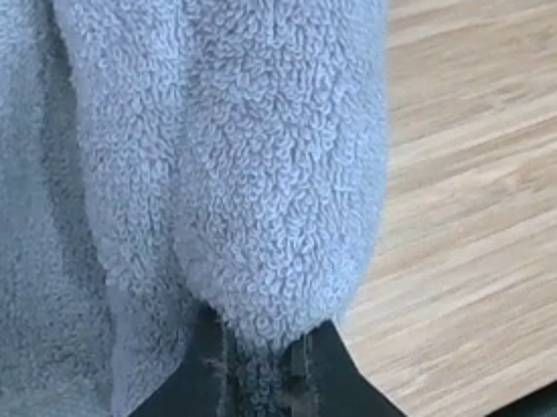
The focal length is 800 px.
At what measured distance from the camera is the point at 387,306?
0.618 feet

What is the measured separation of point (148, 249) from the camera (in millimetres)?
130

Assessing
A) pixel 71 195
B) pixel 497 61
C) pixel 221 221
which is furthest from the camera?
pixel 497 61

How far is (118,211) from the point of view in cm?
13.0

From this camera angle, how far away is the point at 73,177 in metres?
0.15

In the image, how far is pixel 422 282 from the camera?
19.2cm

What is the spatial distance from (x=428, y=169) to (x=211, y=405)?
111mm

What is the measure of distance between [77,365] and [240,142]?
58mm

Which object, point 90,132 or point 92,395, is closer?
point 90,132

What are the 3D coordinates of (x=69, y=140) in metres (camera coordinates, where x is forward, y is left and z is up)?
(0.149, 0.039, 0.013)

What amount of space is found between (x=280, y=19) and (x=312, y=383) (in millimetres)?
57

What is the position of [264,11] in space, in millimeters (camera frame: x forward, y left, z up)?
(126, 2, 31)

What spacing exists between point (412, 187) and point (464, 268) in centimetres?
2.5

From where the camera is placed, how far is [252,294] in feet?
0.39

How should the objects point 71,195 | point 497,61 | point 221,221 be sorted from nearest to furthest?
1. point 221,221
2. point 71,195
3. point 497,61

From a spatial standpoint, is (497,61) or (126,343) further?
(497,61)

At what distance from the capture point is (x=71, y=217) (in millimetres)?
150

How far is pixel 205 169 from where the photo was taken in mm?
125

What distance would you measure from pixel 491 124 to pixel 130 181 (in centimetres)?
10.5

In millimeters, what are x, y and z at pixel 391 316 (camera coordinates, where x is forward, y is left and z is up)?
(189, -27, -26)

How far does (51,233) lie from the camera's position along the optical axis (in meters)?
0.15
